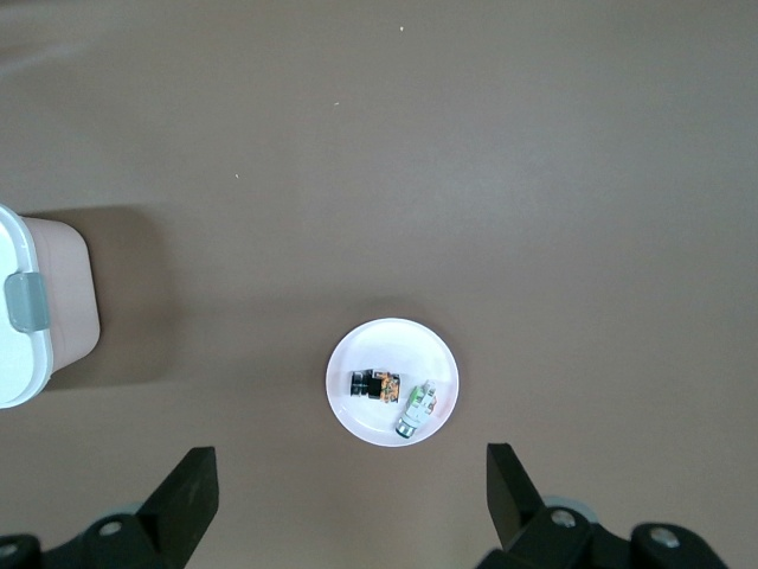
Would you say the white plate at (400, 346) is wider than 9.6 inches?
no
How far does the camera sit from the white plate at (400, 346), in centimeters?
about 64.5 centimeters
